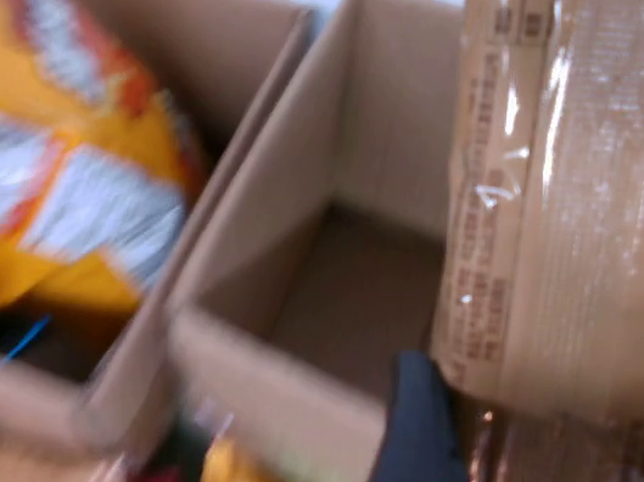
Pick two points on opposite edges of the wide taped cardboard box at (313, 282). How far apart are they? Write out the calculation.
True size ≈ 20.8 cm
Endpoints: (244, 443), (435, 4)
Size in the image = √((435 - 244)² + (443 - 4)²) = 479 px
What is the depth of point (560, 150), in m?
0.090
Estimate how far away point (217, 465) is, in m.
0.350
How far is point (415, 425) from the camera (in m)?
0.091
